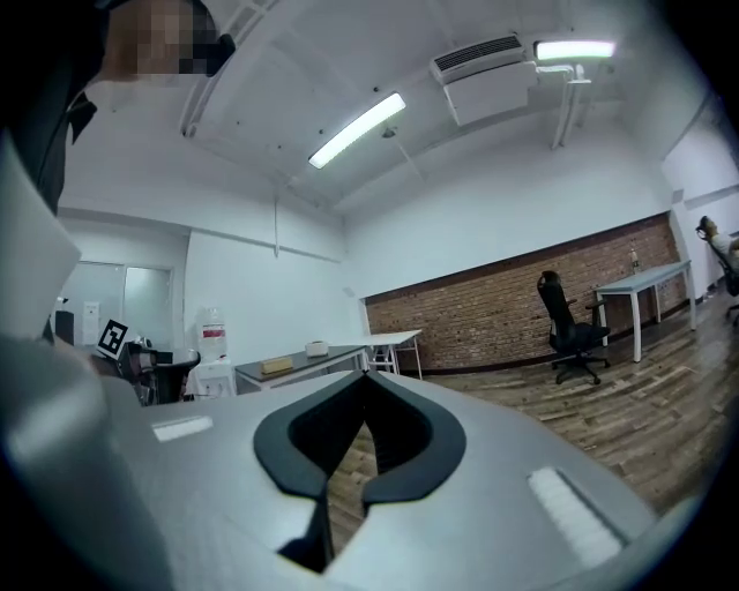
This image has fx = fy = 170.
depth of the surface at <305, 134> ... 1.6 m
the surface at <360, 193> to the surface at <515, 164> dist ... 2.2 m
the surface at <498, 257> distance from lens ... 1.7 m
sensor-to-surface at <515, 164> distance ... 1.5 m
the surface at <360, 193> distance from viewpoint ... 2.5 m
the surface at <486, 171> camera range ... 1.7 m
